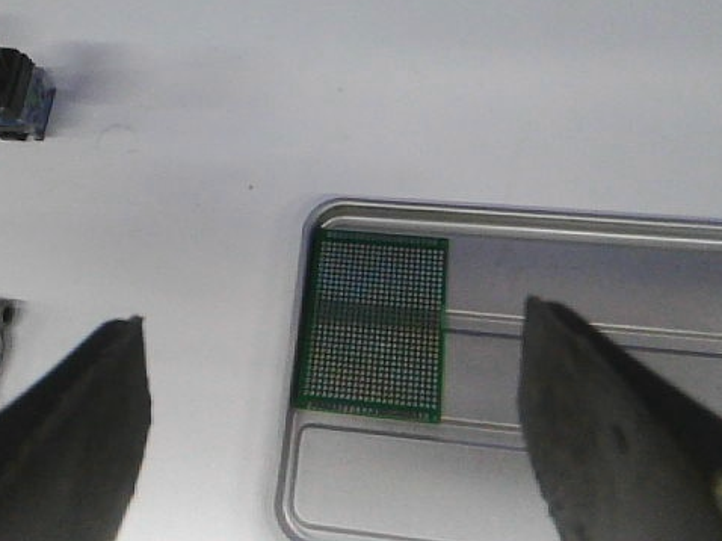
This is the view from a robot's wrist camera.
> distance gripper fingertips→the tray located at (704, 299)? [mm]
About 252 millimetres
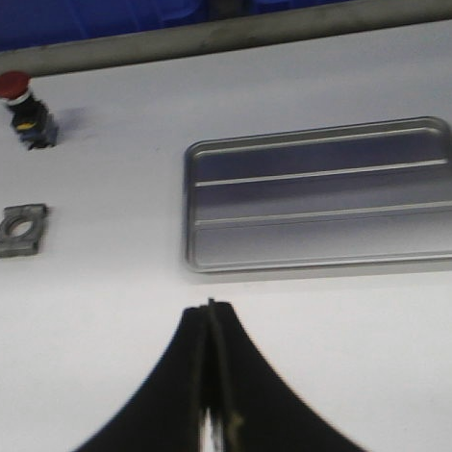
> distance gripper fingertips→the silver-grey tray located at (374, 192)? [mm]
About 316 millimetres
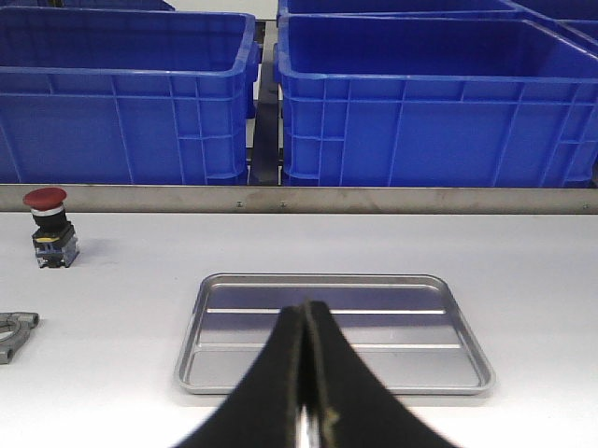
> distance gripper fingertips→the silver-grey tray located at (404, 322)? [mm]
About 312 millimetres
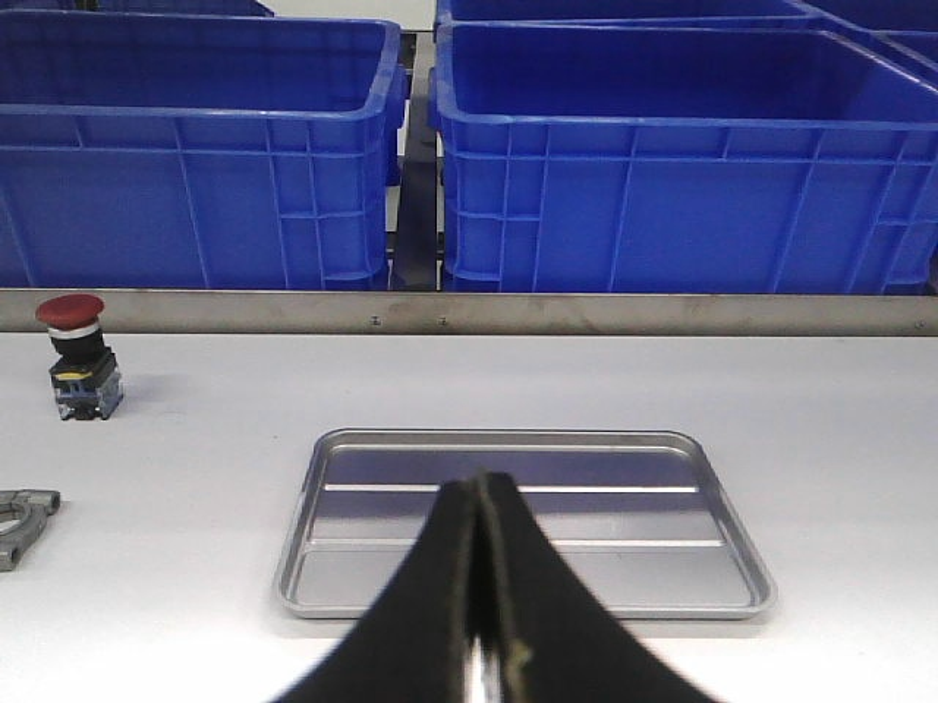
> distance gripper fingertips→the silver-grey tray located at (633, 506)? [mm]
About 311 millimetres
